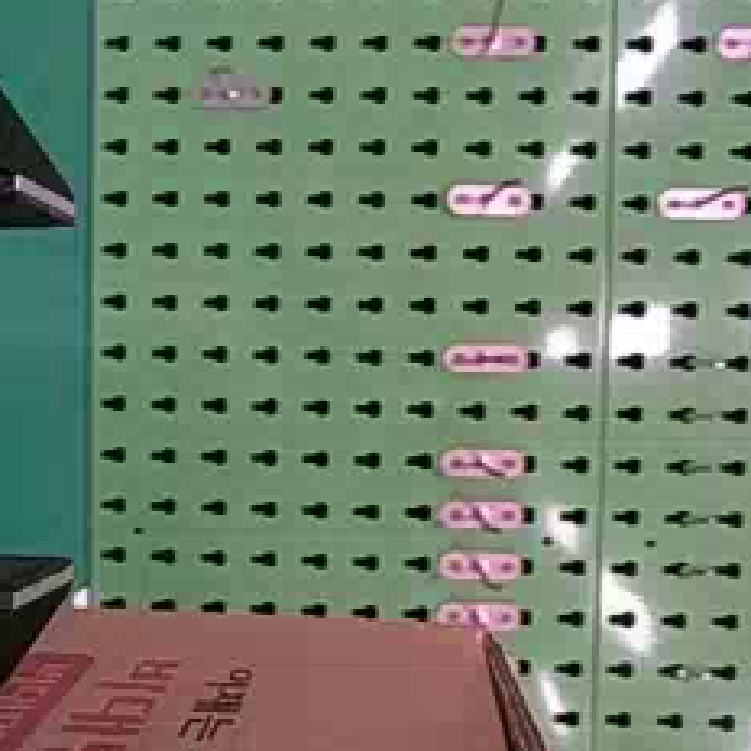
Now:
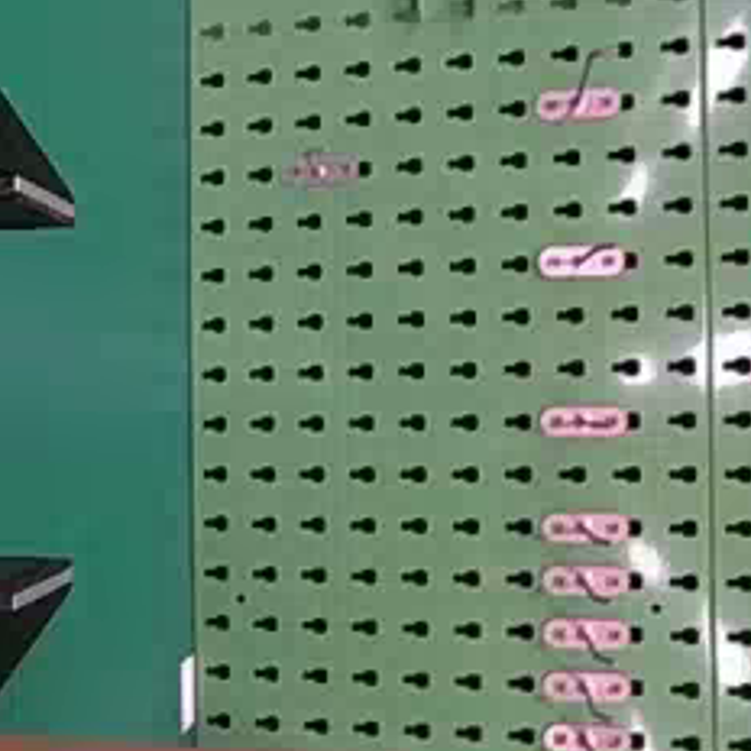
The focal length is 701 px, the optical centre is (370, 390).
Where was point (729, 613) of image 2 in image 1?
[614, 546]
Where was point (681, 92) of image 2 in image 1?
[591, 37]
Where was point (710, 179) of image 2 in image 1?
[615, 126]
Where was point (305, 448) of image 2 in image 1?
[208, 379]
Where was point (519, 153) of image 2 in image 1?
[432, 88]
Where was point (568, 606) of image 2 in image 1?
[463, 539]
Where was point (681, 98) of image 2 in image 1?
[591, 43]
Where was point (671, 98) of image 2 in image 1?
[582, 43]
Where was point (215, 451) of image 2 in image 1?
[114, 380]
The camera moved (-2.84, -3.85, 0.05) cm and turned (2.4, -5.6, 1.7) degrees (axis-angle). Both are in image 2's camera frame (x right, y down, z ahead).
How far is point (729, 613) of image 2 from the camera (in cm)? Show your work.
In image 1: (614, 546)
Lens distortion: small
Without the rotation = (614, 546) rotated by (-2.4, 5.6, -1.7) degrees = (702, 575)
Shift in y = 575 - 613 = -38 px
Pixels from centre = 575 - 390 = 185 px
Depth = (focal length · move down - pixels from centre · move ahead) / shift = (701 · (-3.85) - 185 · 0.05) / (-38) = (-2698.85 - 9.25) / (-38) = -2708.1 / (-38) = 71.3 cm
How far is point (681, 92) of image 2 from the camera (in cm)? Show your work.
In image 1: (591, 37)
Lens distortion: small
Without the rotation = (591, 37) rotated by (-2.4, 5.6, -1.7) degrees = (653, 54)
Shift in y = 54 - 92 = -38 px
Pixels from centre = 54 - 390 = -336 px
Depth = (focal length · move down - pixels from centre · move ahead) / shift = (701 · (-3.85) - (-336) · 0.05) / (-38) = (-2698.85 - (-16.8)) / (-38) = -2682.05 / (-38) = 70.6 cm
